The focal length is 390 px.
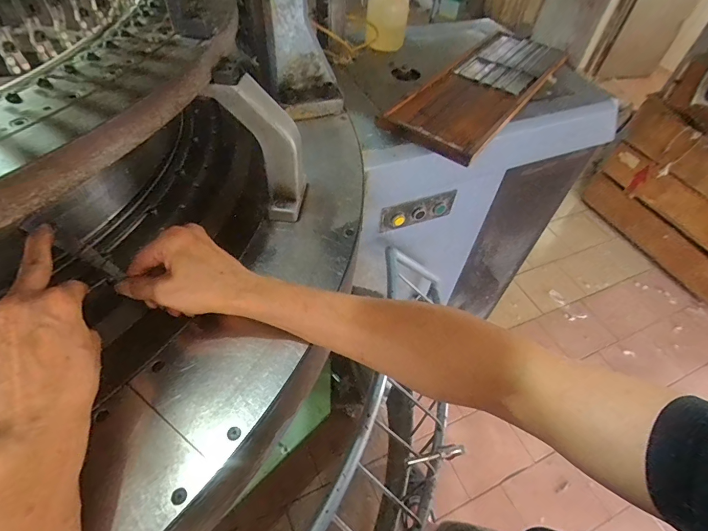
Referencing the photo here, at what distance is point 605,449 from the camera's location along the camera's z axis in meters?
0.265

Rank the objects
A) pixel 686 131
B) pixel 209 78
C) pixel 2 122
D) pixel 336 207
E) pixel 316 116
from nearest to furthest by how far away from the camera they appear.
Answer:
pixel 2 122 → pixel 209 78 → pixel 336 207 → pixel 316 116 → pixel 686 131

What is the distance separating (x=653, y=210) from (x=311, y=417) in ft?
6.824

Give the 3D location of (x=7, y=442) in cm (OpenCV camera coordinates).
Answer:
(-22.2, 11.4, 24.7)

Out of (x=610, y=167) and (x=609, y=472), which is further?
(x=610, y=167)

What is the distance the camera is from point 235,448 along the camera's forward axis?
317 mm

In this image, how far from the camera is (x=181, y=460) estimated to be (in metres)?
0.310

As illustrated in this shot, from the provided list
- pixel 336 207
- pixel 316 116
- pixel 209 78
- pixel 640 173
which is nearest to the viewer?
pixel 209 78

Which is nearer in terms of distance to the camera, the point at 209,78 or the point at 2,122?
the point at 2,122

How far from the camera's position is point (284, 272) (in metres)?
0.433

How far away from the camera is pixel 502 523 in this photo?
1.381 metres

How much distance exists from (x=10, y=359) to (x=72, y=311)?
0.046 m

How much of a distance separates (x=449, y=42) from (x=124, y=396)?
0.898 metres

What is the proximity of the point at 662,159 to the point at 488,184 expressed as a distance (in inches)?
65.36

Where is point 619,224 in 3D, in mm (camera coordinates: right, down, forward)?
(1551, -238, 2253)

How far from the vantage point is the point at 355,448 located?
502mm

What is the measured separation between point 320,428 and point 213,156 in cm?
119.9

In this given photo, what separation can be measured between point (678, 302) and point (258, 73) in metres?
2.350

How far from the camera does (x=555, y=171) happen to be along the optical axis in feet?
2.771

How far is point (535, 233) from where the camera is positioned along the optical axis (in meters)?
1.082

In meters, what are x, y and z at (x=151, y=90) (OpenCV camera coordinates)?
(-0.156, -0.135, 0.297)

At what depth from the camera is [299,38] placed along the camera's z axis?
0.586 meters

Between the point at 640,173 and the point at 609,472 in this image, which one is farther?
the point at 640,173
